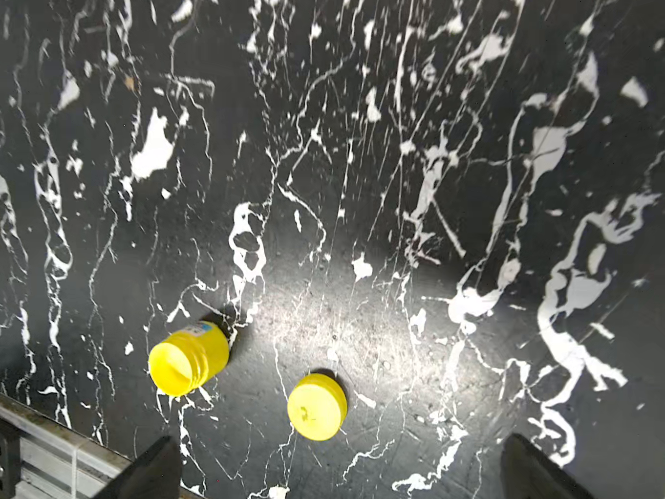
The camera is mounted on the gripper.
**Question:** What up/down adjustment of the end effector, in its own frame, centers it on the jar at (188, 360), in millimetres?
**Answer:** The up/down move of the end effector in its own frame that lines it up with the jar at (188, 360) is 35 millimetres down.

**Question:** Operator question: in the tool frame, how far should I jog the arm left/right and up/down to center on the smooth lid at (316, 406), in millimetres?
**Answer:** Go 16 millimetres to the left and 62 millimetres down.

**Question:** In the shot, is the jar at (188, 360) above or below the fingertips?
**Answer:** In the shot, the jar at (188, 360) is above the fingertips.

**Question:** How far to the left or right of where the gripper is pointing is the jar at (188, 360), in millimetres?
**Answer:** About 85 millimetres to the left.

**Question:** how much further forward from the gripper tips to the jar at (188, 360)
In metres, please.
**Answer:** Something like 0.075 metres.

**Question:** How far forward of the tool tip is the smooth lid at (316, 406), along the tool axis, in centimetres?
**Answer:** That'd be 7.0 centimetres.

